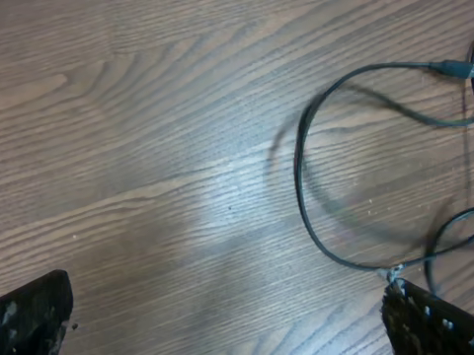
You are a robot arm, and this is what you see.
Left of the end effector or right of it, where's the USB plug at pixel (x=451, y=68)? right
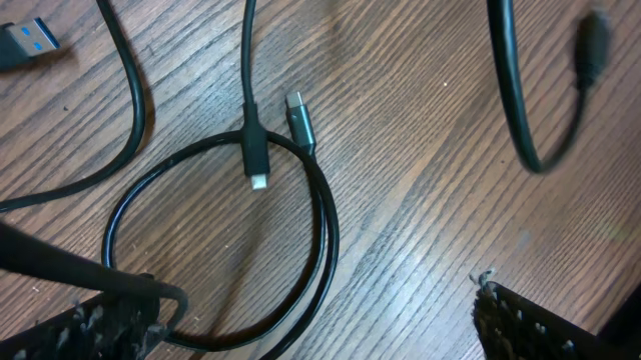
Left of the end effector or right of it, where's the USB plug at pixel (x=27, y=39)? left
